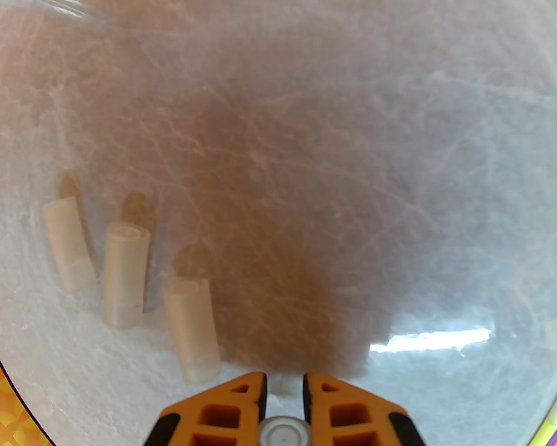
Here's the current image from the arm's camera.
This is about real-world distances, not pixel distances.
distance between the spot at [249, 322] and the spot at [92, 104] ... 10 cm
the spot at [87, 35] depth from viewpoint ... 8 cm
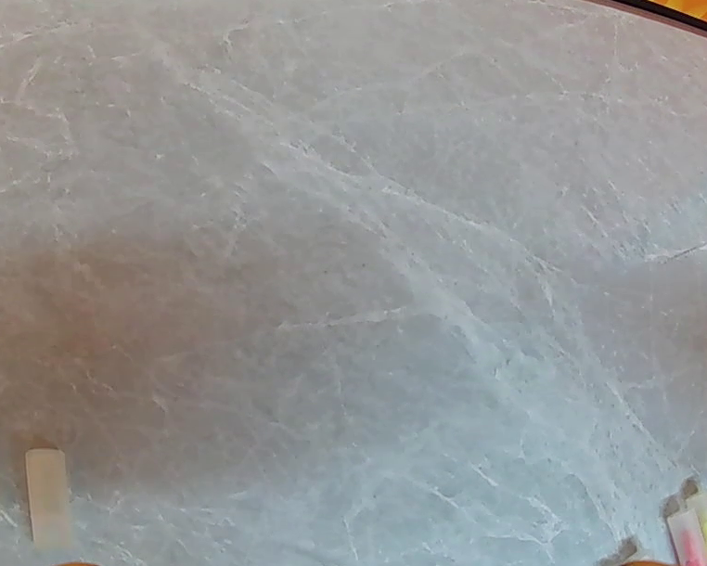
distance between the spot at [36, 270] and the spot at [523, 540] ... 24 cm
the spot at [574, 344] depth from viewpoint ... 29 cm
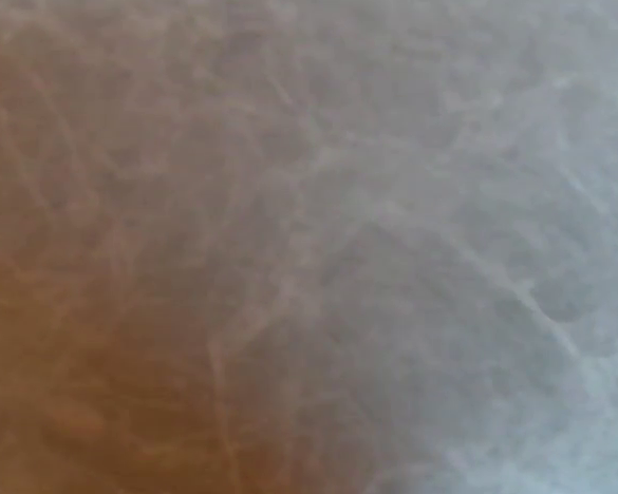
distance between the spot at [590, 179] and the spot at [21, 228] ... 7 cm
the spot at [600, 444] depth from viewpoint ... 9 cm
